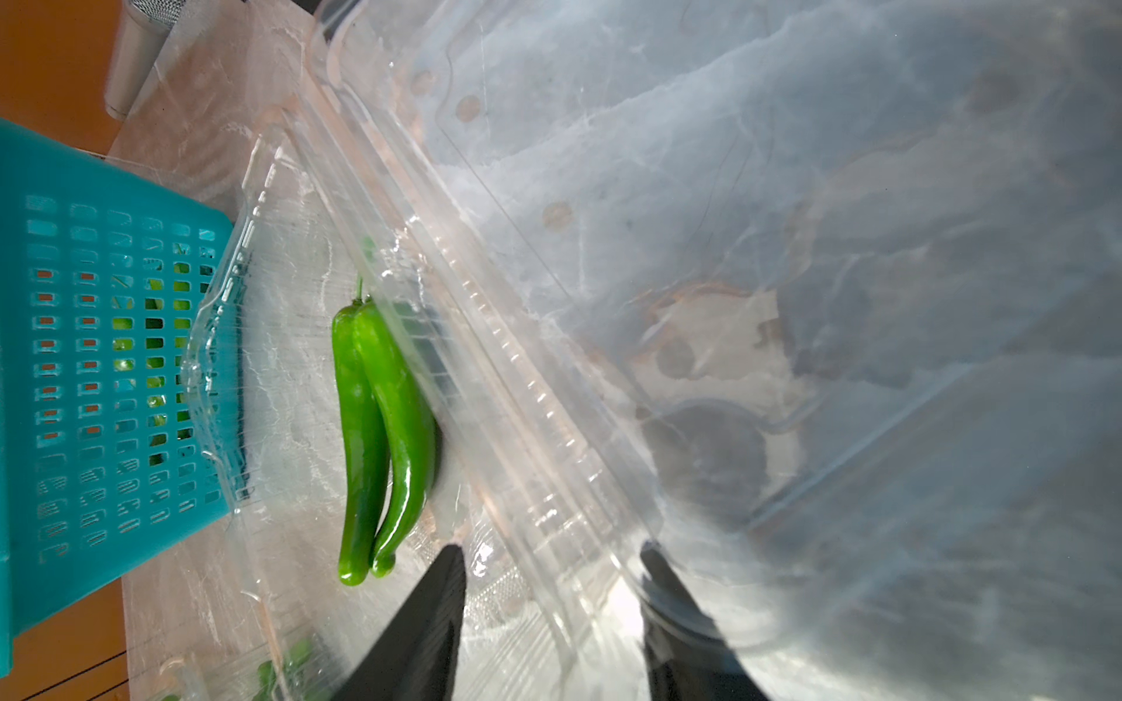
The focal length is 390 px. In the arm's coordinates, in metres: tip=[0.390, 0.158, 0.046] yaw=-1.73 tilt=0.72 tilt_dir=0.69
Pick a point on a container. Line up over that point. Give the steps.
Container: pixel (734, 246)
Going straight down, the gripper lands at: (610, 515)
Error right in the image ≈ 0.035 m
Error up in the image ≈ 0.073 m
Image right, in the arm's axes = (cos(yaw), sin(yaw)) = (cos(-1.73), sin(-1.73)) = (-0.159, -0.987)
Image up, in the arm's axes = (-sin(yaw), cos(yaw)) = (0.987, -0.159)
Move = error right * image right + error up * image up = 0.035 * (-0.159, -0.987) + 0.073 * (0.987, -0.159) = (0.066, -0.046) m
New position = tip + move = (0.390, 0.158) + (0.066, -0.046) = (0.456, 0.112) m
Distance to move = sqrt(0.066^2 + (-0.046)^2) = 0.080 m
Already lined up (within 0.02 m)? 0.080 >= 0.02, so no
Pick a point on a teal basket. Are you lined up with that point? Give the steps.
Teal basket: pixel (114, 249)
Going straight down, the gripper lands at: (610, 515)
Error right in the image ≈ -0.266 m
Error up in the image ≈ 0.095 m
Image right, in the arm's axes = (cos(yaw), sin(yaw)) = (cos(-1.73), sin(-1.73)) = (-0.159, -0.987)
Image up, in the arm's axes = (-sin(yaw), cos(yaw)) = (0.987, -0.159)
Move = error right * image right + error up * image up = -0.266 * (-0.159, -0.987) + 0.095 * (0.987, -0.159) = (0.136, 0.247) m
New position = tip + move = (0.390, 0.158) + (0.136, 0.247) = (0.526, 0.405) m
Distance to move = sqrt(0.136^2 + 0.247^2) = 0.282 m
Lined up (within 0.02 m)? 0.282 >= 0.02, so no
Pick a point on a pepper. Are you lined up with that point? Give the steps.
Pepper: pixel (364, 429)
Going straight down, the gripper lands at: (610, 515)
Error right in the image ≈ -0.101 m
Error up in the image ≈ 0.016 m
Image right, in the arm's axes = (cos(yaw), sin(yaw)) = (cos(-1.73), sin(-1.73)) = (-0.159, -0.987)
Image up, in the arm's axes = (-sin(yaw), cos(yaw)) = (0.987, -0.159)
Move = error right * image right + error up * image up = -0.101 * (-0.159, -0.987) + 0.016 * (0.987, -0.159) = (0.032, 0.097) m
New position = tip + move = (0.390, 0.158) + (0.032, 0.097) = (0.422, 0.255) m
Distance to move = sqrt(0.032^2 + 0.097^2) = 0.102 m
Lined up (within 0.02 m)? 0.102 >= 0.02, so no
